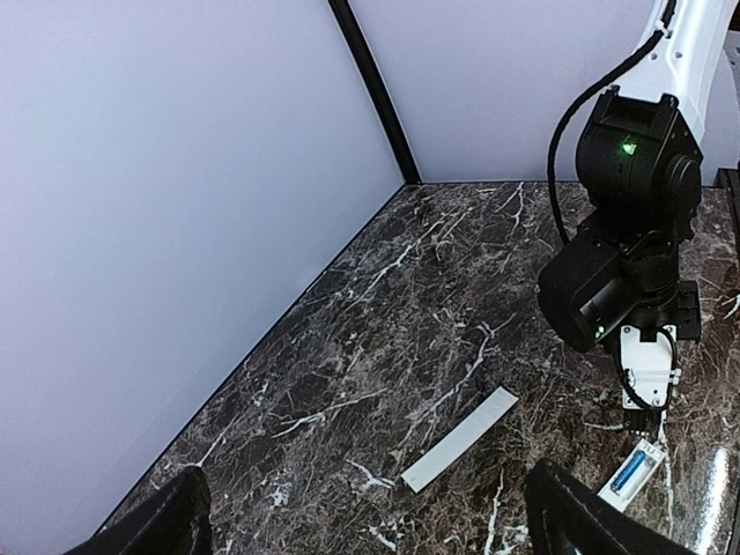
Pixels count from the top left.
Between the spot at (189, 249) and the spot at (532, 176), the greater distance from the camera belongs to the spot at (532, 176).
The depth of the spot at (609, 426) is 0.326 m.
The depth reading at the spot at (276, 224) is 0.717 m.
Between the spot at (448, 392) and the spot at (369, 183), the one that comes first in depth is the spot at (448, 392).
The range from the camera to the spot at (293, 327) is 0.672 m.
